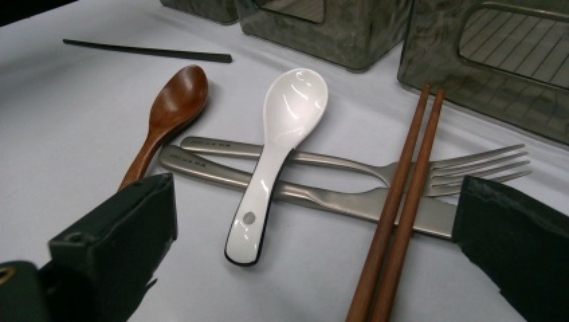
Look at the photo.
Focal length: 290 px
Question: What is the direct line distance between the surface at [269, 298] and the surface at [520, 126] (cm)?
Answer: 16.7 cm.

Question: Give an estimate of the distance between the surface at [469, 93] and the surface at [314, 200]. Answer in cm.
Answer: 11.6 cm.

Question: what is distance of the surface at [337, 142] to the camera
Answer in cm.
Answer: 18.1 cm.

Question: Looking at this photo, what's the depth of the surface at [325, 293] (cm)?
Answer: 12.4 cm.

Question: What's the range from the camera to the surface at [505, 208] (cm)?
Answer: 6.7 cm.

